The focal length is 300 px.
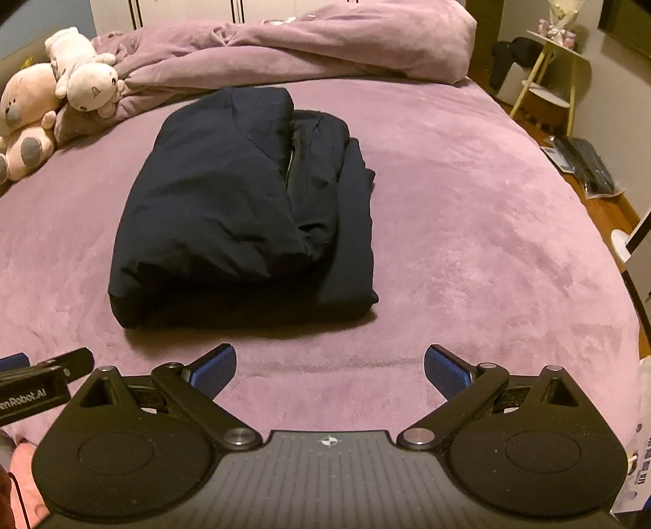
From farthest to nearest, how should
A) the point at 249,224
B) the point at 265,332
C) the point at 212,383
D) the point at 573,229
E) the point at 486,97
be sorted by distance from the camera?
the point at 486,97 → the point at 573,229 → the point at 265,332 → the point at 249,224 → the point at 212,383

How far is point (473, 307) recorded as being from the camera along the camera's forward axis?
25.0 cm

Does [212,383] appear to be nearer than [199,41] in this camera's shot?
Yes

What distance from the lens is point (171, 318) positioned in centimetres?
23.4

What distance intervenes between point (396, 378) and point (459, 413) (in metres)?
0.167

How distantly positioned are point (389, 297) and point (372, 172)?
182 mm

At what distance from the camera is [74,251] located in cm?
34.1

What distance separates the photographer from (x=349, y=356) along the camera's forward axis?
0.768 feet

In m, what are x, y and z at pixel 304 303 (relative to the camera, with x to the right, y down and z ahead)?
(-0.018, 0.022, 0.231)

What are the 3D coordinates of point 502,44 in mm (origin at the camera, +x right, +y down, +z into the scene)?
(1344, -1777, 1537)

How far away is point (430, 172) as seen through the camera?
0.378m

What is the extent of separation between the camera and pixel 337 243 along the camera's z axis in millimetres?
240

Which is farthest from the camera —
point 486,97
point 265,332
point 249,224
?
point 486,97

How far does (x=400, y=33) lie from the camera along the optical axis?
1.810 feet

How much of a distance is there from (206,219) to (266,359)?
118mm

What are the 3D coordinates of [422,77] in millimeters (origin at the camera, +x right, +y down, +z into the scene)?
(243, -511, 642)

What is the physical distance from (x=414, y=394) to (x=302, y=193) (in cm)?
17.5

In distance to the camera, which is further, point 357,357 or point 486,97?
point 486,97

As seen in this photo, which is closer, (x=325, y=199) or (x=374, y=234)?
(x=325, y=199)

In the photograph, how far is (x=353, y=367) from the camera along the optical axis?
0.751ft

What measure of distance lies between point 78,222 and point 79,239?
60mm

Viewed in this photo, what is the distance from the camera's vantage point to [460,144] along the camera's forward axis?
1.408 ft

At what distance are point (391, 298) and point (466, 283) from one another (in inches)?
2.99
